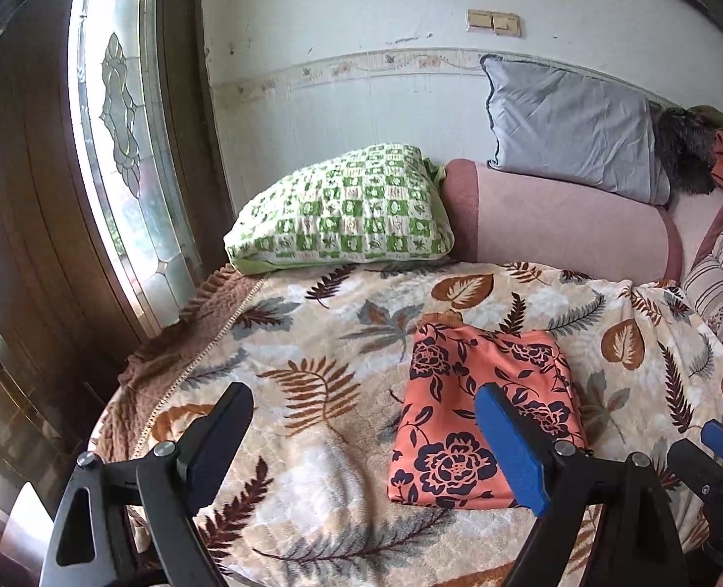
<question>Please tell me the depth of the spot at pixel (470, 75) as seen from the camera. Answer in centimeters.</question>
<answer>73.4 centimetres</answer>
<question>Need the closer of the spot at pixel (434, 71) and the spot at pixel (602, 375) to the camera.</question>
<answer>the spot at pixel (602, 375)</answer>
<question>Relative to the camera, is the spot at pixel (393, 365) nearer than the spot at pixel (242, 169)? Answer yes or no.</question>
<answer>yes</answer>
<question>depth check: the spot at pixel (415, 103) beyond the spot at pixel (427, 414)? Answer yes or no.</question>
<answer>yes</answer>
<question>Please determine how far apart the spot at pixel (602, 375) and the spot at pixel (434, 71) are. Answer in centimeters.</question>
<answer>95.1 centimetres</answer>
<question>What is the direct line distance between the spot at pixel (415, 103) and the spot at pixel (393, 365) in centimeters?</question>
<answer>83.8 centimetres</answer>
